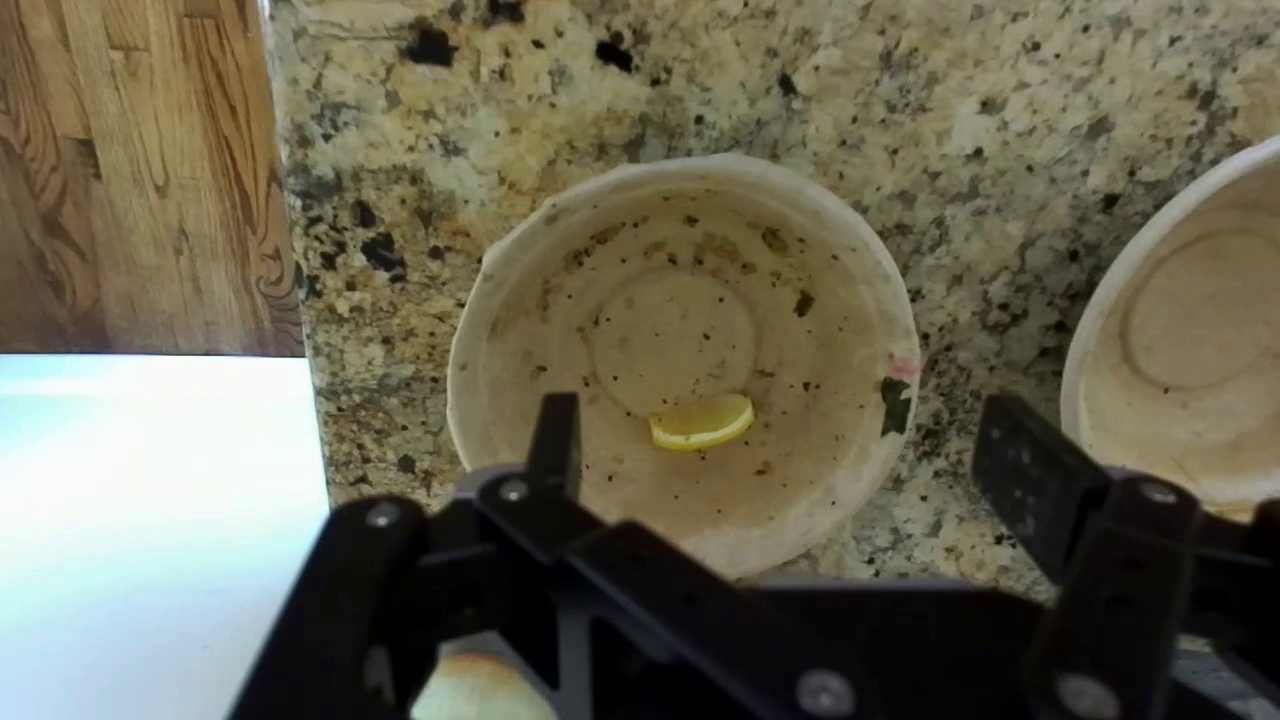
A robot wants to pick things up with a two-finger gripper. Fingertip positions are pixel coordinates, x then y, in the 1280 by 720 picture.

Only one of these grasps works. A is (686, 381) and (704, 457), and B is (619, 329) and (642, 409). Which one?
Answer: A

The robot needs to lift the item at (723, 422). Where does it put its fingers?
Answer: [[689, 371], [716, 464]]

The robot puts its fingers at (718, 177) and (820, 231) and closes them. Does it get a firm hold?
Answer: No

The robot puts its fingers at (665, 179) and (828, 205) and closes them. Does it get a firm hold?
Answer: No

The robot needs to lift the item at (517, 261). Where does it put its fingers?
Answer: [[802, 324], [918, 296]]

